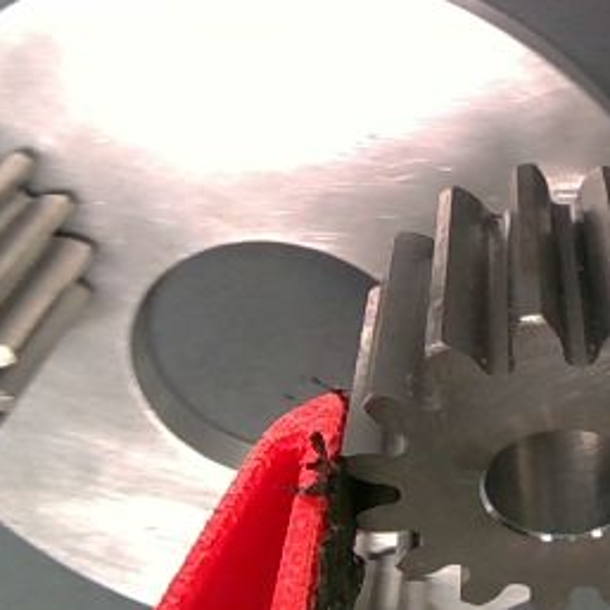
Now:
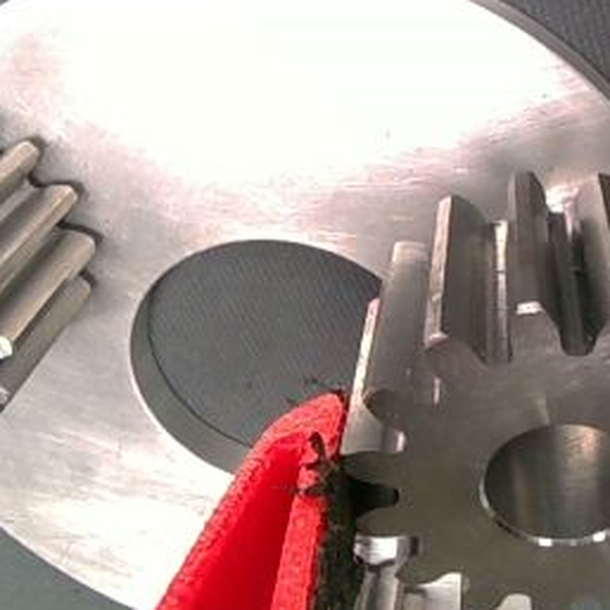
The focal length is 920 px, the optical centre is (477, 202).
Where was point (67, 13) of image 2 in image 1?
[54, 26]
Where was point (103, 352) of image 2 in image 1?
[102, 355]
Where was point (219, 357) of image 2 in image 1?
[217, 356]
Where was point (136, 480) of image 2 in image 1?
[140, 478]
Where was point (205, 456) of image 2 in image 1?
[207, 453]
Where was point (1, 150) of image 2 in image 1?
out of view
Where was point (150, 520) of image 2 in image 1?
[156, 517]
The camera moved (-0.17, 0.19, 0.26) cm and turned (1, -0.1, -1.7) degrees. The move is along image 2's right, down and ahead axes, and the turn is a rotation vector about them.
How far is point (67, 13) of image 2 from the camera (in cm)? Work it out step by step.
Match in image 1: (54, 26)
Lens distortion: small
Without the rotation = (54, 26) rotated by (-1, 0.1, 1.7) degrees = (62, 30)
Shift in y = 30 - 13 = 17 px
Pixels from centre = 30 - 202 = -172 px
Depth = (focal length · move down - pixels from centre · move ahead) / shift = (920 · 0.19 - (-172) · 0.26) / 17 = (174.8 - (-44.72)) / 17 = 219.52 / 17 = 12.9 cm
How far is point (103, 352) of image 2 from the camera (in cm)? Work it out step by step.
Match in image 1: (102, 355)
Lens distortion: small
Without the rotation = (102, 355) rotated by (-1, 0.1, 1.7) degrees = (98, 360)
Shift in y = 360 - 352 = 8 px, too small to triangulate
Estimated depth ≈ 14.8 cm
